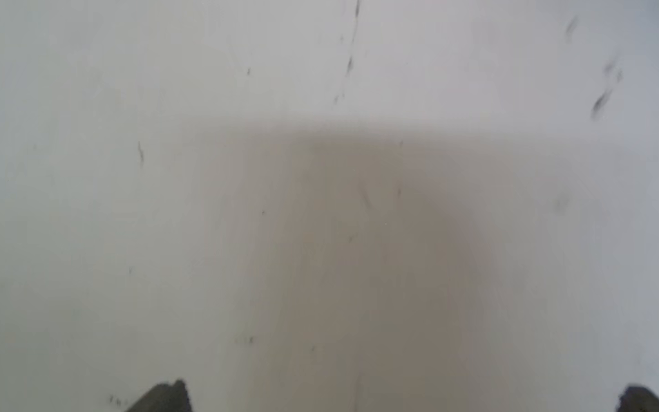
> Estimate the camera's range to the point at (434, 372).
144 mm
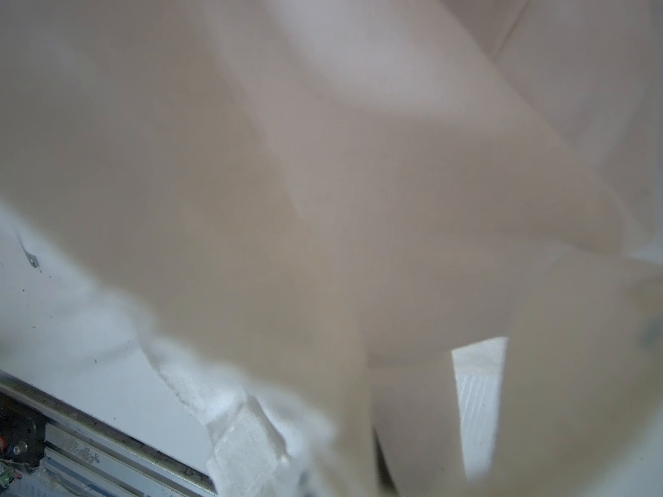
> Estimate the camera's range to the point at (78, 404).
338 mm
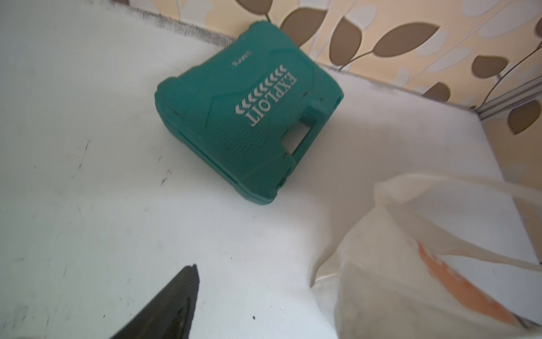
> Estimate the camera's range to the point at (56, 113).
232 mm
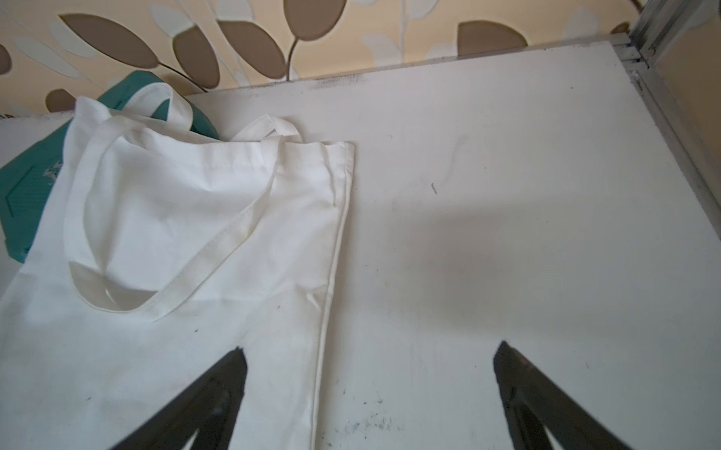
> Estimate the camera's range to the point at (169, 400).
225 mm
